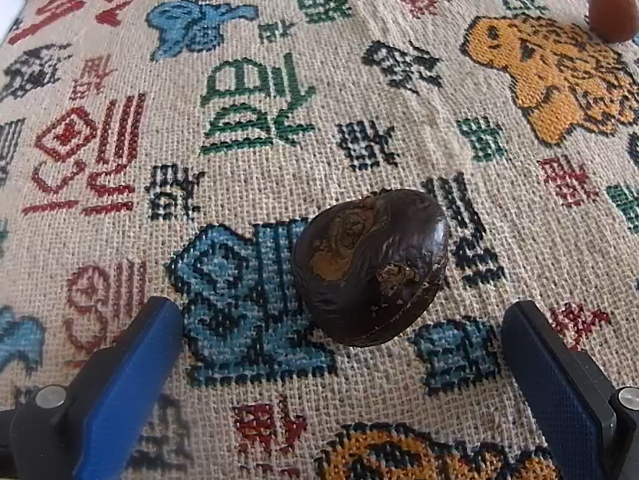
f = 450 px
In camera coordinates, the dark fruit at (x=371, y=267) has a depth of 10 cm.
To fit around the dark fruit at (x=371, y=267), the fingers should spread 4 cm.
